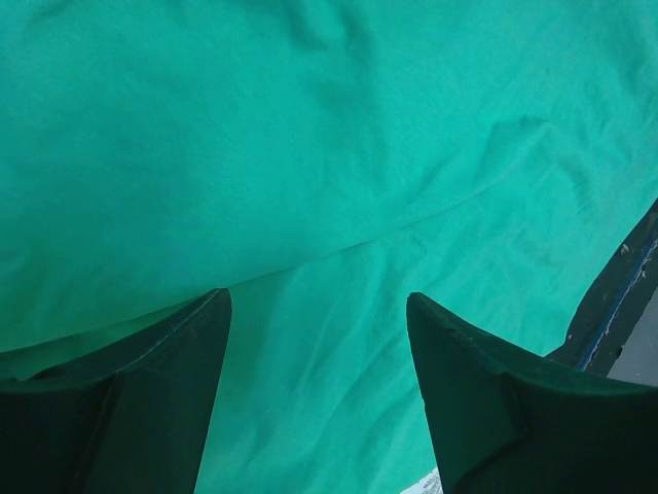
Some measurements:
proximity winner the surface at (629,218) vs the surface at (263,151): The surface at (263,151).
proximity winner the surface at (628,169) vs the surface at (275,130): The surface at (275,130).
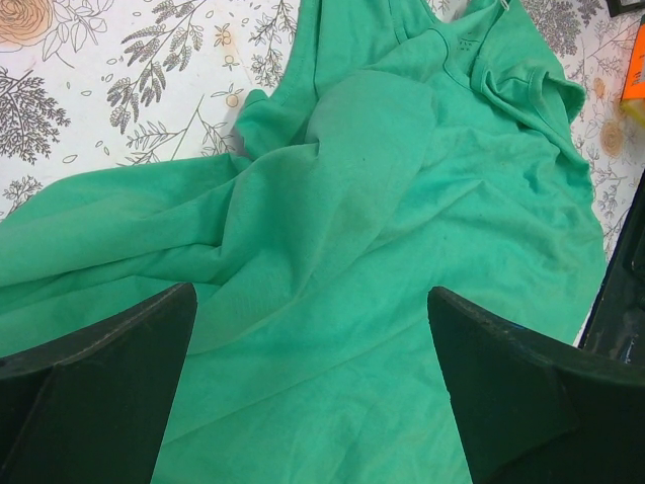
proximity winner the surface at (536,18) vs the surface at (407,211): The surface at (407,211).
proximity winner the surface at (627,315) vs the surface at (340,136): The surface at (340,136).
